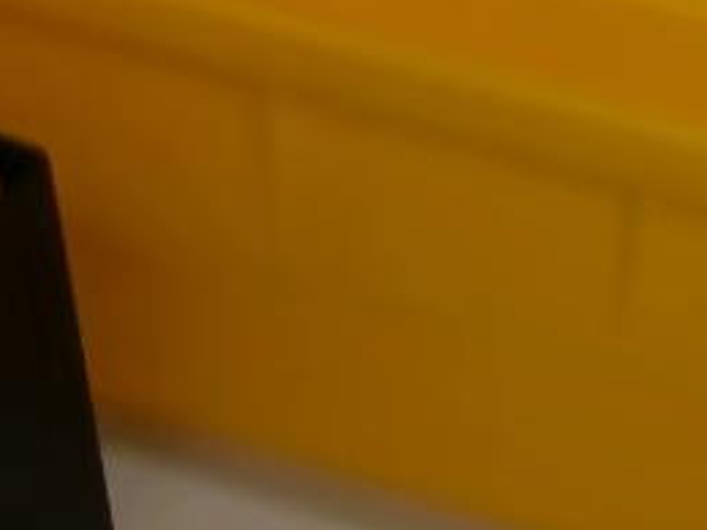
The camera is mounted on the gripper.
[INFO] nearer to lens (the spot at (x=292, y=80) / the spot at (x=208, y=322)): The spot at (x=292, y=80).
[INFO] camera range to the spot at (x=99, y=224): 0.309 m.
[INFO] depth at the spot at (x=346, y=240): 0.284 m.
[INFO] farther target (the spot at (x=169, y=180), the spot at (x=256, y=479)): The spot at (x=256, y=479).
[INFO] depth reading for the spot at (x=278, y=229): 0.289 m.
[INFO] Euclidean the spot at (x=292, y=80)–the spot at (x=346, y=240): 0.036 m.
